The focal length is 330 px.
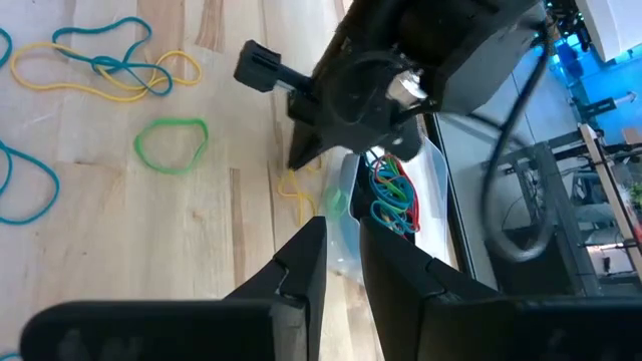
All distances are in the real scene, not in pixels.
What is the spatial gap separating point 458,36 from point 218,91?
23.1 cm

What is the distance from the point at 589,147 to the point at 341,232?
9.876 ft

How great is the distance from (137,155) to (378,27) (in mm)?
211

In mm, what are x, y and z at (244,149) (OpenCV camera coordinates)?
(-75, -29, 330)

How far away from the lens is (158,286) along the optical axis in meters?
0.24

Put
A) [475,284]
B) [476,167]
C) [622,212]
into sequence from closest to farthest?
[475,284], [622,212], [476,167]

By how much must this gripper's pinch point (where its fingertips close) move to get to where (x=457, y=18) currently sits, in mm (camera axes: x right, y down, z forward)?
(71, -112, 81)

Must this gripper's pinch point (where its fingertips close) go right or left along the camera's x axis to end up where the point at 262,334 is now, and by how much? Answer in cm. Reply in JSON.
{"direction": "left", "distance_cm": 1.7}

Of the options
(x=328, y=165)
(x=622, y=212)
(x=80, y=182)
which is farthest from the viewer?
(x=622, y=212)

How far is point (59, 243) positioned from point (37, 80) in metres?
0.12

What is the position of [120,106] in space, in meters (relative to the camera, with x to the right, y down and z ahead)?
(-0.161, -0.058, 0.263)

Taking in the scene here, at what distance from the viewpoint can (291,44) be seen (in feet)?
1.41

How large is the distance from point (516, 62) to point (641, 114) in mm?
5197

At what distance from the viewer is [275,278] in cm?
6.5

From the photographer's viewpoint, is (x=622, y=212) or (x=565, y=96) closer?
(x=622, y=212)

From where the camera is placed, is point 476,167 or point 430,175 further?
point 476,167

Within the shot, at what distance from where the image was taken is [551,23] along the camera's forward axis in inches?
8.00

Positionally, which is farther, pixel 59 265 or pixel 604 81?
pixel 604 81

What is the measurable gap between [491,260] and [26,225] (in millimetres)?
2925

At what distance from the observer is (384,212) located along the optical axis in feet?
1.23

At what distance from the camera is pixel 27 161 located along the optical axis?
0.699 feet

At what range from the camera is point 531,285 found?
236.4cm

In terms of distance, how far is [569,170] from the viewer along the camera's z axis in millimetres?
2910

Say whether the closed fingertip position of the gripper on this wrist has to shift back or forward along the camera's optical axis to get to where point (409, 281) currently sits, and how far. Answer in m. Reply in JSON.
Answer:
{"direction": "back", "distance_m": 0.041}

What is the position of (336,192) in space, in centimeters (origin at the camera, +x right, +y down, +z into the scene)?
(2.1, 1.6, 39.8)

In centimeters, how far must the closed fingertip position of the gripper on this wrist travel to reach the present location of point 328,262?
25.9

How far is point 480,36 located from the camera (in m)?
0.18
